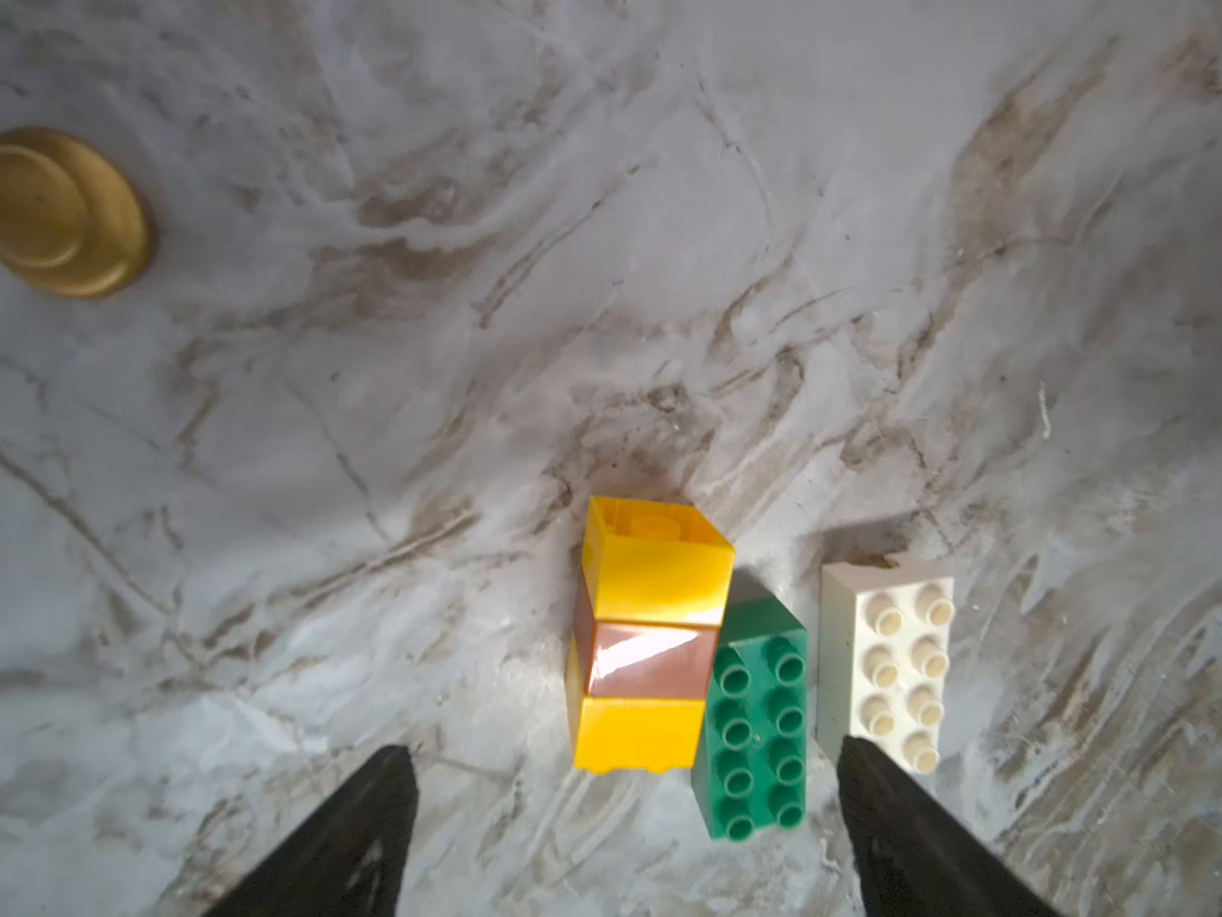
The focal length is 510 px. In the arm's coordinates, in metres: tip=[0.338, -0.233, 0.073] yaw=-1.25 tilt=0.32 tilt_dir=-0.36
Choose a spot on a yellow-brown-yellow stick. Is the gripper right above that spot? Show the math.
Yellow-brown-yellow stick: at (647, 635)
Going straight down, the gripper lands at: (600, 671)
Offset right in the image ≈ 0.012 m
Offset up in the image ≈ 0.008 m
Image right, in the arm's axes = (cos(yaw), sin(yaw)) = (cos(-1.25), sin(-1.25)) = (0.315, -0.949)
Image up, in the arm's axes = (-sin(yaw), cos(yaw)) = (0.949, 0.315)
Move = offset right × image right + offset up × image up = 0.012 × (0.315, -0.949) + 0.008 × (0.949, 0.315) = (0.011, -0.009) m
Goal = tip + move = (0.338, -0.233) + (0.011, -0.009) = (0.349, -0.242) m
Distance to move = √(0.011² + (-0.009)²) = 0.014 m
Lined up (within 0.02 m)? 0.014 < 0.02, so yes
